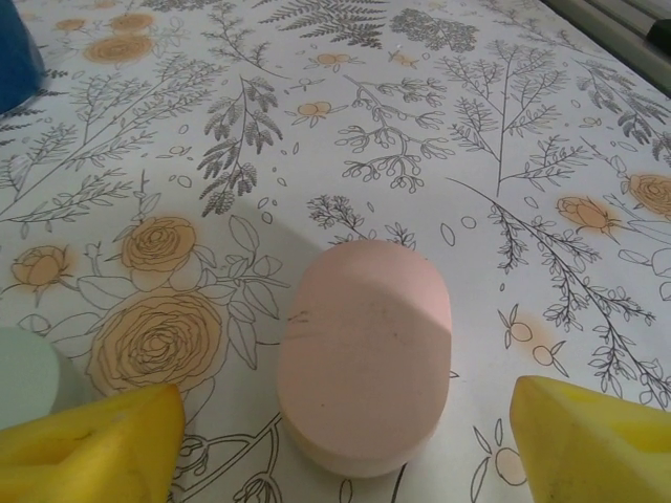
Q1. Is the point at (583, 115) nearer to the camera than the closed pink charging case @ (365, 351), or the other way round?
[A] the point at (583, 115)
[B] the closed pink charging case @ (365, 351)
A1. [B]

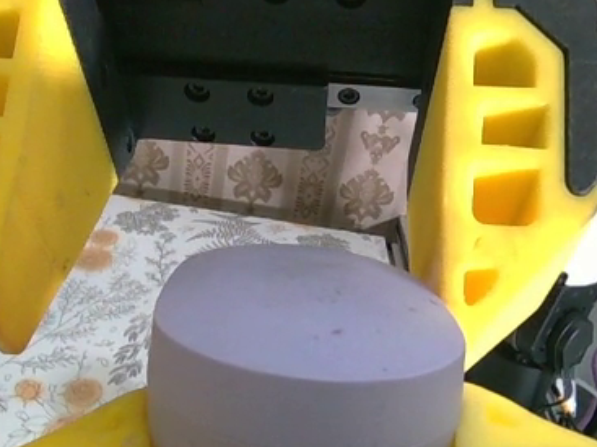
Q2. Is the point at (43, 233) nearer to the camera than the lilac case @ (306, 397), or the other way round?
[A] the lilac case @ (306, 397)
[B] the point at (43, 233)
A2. [A]

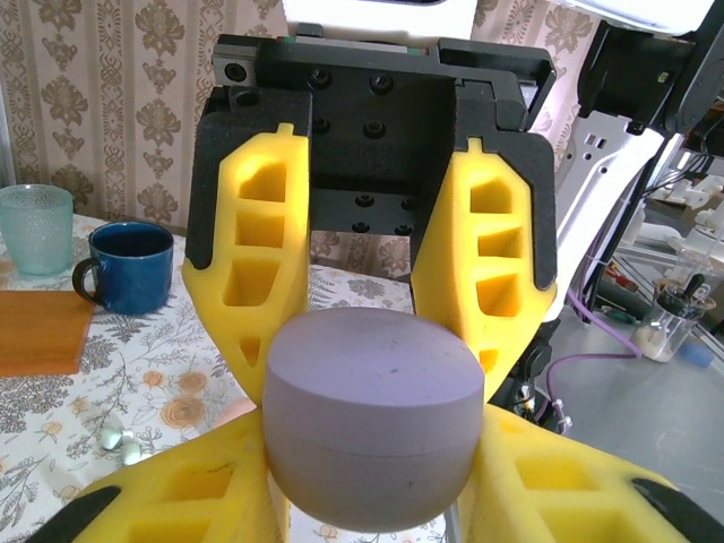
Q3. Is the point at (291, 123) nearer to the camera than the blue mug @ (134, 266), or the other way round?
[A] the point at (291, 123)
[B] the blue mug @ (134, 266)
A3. [A]

